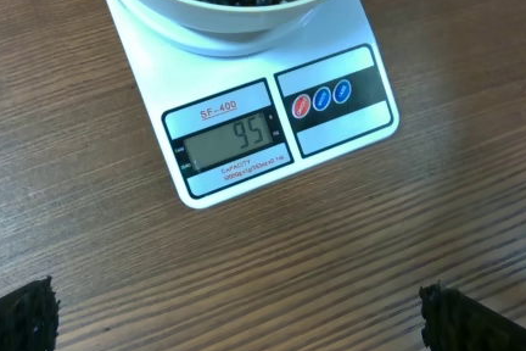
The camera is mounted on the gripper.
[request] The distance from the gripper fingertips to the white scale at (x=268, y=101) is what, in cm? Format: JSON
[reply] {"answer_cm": 16.5}
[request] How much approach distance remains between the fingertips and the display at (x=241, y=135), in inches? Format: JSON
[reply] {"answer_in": 6.0}
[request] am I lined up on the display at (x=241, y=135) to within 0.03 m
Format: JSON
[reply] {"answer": true}
